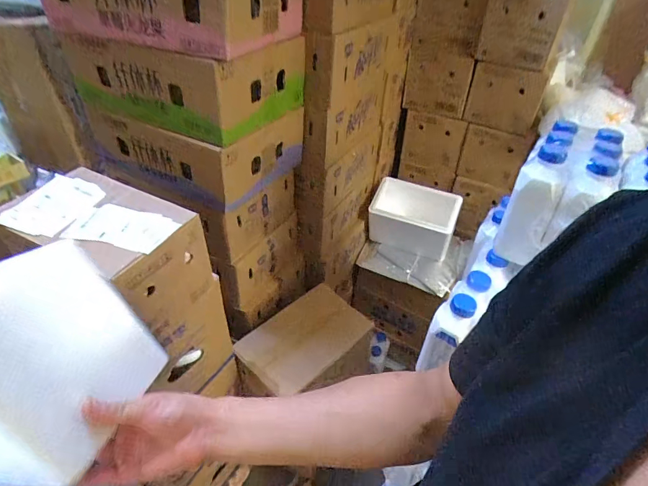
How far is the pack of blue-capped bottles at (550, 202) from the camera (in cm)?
67.9
